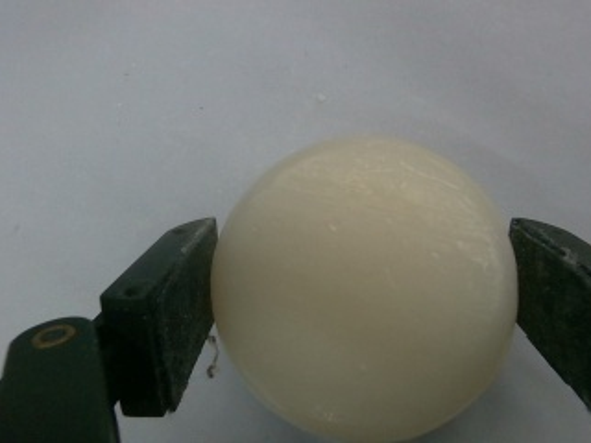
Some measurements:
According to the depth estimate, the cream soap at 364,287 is eight centimetres from the camera.
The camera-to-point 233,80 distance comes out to twelve centimetres.
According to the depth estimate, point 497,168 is eleven centimetres from the camera.
